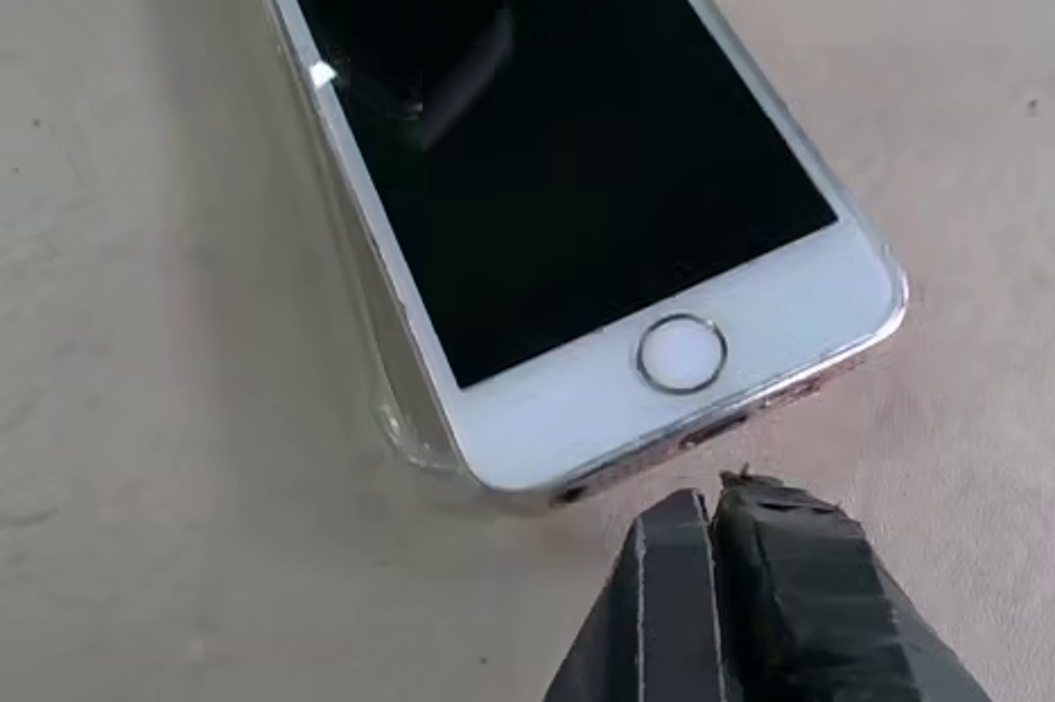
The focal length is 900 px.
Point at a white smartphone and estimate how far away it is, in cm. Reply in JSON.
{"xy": [622, 256], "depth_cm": 11.2}
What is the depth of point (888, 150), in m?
0.14
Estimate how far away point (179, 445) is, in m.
0.11
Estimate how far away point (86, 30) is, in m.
0.14
